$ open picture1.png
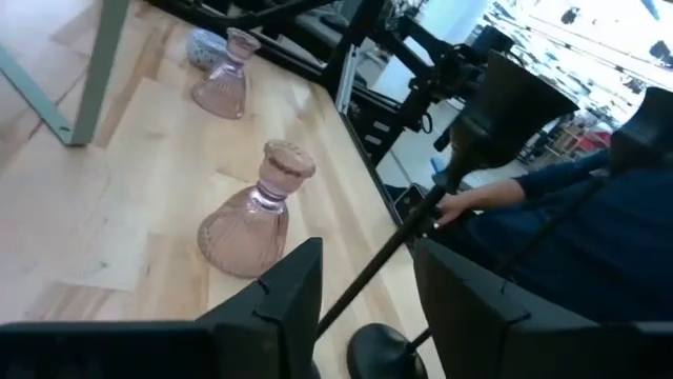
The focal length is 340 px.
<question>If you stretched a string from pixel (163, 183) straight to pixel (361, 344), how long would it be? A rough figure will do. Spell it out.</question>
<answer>seventeen centimetres</answer>
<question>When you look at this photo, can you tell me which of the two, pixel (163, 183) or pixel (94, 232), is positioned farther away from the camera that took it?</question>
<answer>pixel (163, 183)</answer>
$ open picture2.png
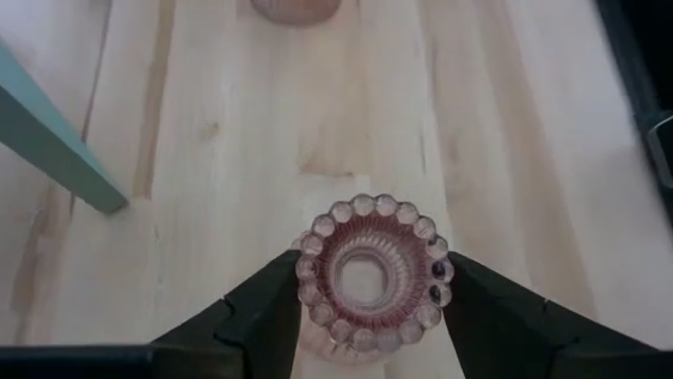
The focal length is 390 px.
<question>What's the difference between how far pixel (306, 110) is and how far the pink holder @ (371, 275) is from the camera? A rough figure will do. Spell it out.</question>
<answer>fifteen centimetres</answer>
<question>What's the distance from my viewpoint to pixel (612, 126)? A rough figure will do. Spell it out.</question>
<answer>twenty-six centimetres</answer>
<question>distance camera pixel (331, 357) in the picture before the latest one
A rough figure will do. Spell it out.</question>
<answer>twenty centimetres</answer>
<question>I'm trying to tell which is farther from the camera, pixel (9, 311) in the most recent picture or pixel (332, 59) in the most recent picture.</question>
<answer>pixel (332, 59) in the most recent picture</answer>
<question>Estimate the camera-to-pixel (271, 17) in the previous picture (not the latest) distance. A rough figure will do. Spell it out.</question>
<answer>sixty-seven centimetres</answer>
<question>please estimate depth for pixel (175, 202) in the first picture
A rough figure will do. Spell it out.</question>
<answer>twenty-two centimetres</answer>
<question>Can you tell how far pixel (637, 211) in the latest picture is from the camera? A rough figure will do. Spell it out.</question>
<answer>twenty-four centimetres</answer>
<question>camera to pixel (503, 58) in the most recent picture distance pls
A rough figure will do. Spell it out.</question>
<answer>twenty-eight centimetres</answer>
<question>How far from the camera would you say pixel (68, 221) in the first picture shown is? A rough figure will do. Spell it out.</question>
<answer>eighteen centimetres</answer>
